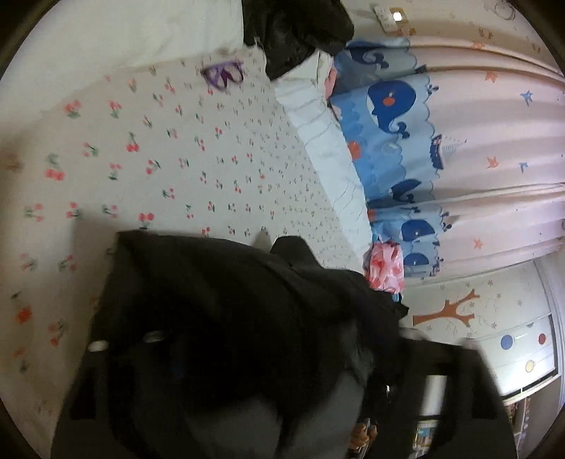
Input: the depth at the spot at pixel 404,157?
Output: about 914 millimetres
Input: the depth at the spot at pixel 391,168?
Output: about 979 millimetres
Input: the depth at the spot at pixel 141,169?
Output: about 146 millimetres
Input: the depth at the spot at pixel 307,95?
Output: about 575 millimetres
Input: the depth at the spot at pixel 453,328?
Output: about 1288 millimetres
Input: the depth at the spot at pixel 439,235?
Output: about 1094 millimetres
